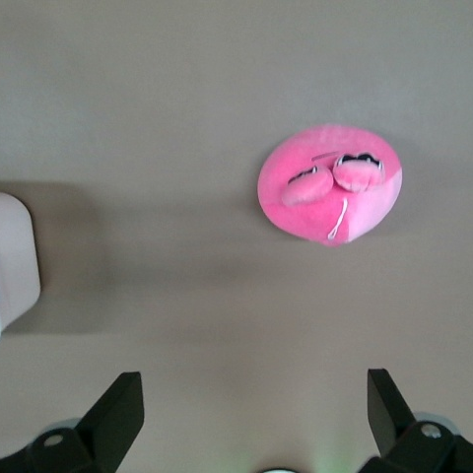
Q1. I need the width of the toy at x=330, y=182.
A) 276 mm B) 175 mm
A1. B) 175 mm

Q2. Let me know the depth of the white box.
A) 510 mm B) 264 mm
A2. A) 510 mm

